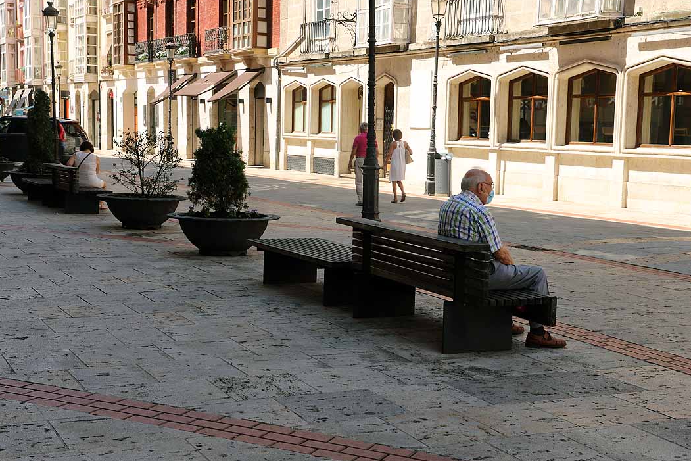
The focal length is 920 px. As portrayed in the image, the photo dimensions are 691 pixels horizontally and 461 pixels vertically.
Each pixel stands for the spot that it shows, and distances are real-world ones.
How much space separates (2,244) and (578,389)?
838cm

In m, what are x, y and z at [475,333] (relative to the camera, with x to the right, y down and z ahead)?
(0.94, 0.74, 6.66)

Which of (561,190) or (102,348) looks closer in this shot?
(102,348)

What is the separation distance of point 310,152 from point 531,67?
11.0m

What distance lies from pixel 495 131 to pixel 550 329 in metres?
15.7

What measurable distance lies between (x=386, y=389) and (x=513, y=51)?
1758 centimetres

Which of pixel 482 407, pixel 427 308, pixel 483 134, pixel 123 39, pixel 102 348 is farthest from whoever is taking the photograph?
pixel 123 39

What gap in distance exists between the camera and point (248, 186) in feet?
36.4

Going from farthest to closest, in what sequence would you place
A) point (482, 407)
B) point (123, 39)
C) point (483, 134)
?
1. point (123, 39)
2. point (483, 134)
3. point (482, 407)

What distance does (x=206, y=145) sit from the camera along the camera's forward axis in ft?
36.0

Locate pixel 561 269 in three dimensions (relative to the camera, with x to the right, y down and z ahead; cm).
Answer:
(254, 46, 1084)

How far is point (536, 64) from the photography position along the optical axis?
21.5 meters

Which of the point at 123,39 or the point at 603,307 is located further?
the point at 123,39

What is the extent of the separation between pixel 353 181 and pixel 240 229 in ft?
54.4

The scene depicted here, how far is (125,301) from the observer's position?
26.9 ft

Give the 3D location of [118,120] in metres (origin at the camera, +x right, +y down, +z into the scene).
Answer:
(-12.68, -6.17, 50.88)

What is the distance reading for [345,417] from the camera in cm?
509

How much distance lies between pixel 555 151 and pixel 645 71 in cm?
289

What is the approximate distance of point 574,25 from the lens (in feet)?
64.4

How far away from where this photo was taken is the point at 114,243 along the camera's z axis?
1197 centimetres

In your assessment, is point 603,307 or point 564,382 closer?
point 564,382

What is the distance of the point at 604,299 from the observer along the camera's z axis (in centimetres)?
895

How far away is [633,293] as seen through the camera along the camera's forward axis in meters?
9.29
